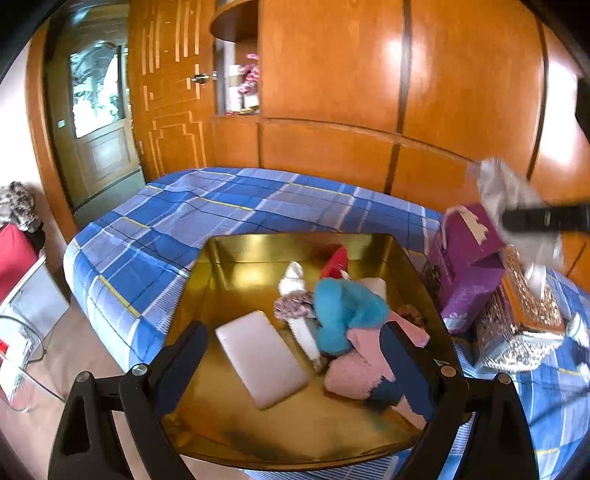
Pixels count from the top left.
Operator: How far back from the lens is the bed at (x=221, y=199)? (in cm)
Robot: Around 50.7 cm.
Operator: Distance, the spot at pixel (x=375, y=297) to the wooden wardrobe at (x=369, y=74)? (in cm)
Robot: Around 51.8 cm.
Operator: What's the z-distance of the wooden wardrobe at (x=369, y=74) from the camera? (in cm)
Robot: Around 38.0 cm.
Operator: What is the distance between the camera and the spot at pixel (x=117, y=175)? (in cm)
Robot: Around 241.9 cm.
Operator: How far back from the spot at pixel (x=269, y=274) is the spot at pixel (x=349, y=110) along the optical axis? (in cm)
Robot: Around 13.4 cm.
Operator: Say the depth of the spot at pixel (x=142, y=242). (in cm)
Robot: Around 37.8 cm.
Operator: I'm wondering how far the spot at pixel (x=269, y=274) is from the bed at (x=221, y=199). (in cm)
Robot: Around 27.7 cm.
